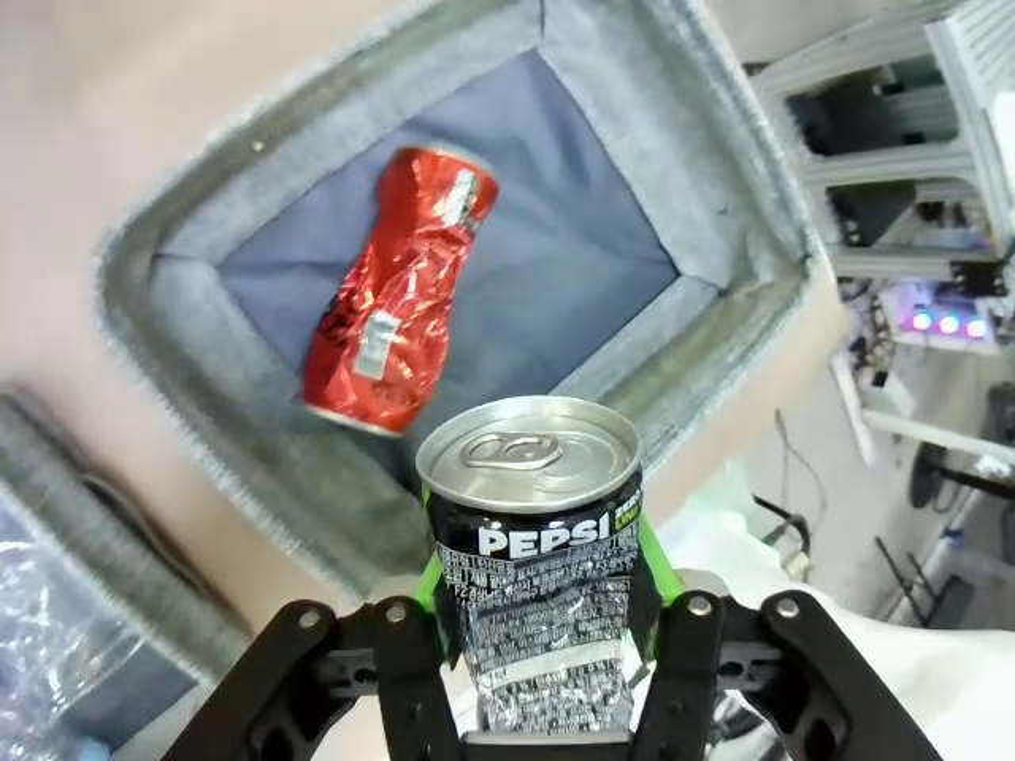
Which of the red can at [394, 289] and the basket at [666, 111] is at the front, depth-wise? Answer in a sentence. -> Between the red can at [394, 289] and the basket at [666, 111], the one that comes first in depth is the red can.
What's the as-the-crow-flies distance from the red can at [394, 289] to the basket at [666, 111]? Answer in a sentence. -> From the red can at [394, 289] to the basket at [666, 111] it is 18.8 cm.
